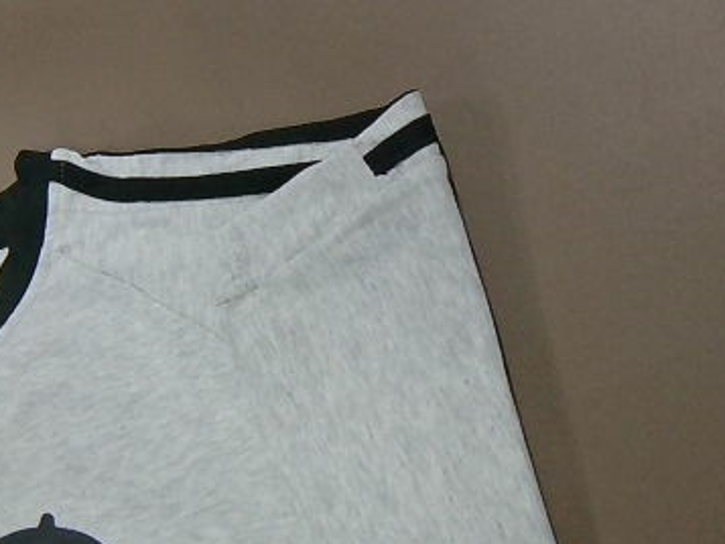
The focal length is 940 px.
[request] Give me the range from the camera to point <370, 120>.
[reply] I'd estimate 40.7 cm.
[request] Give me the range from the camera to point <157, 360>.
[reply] I'd estimate 43.4 cm.
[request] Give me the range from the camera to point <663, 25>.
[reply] I'd estimate 35.9 cm.
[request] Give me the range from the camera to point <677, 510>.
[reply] I'd estimate 32.7 cm.
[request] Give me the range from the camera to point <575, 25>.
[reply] I'd estimate 37.5 cm.
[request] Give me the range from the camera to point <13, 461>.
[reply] I'd estimate 46.1 cm.
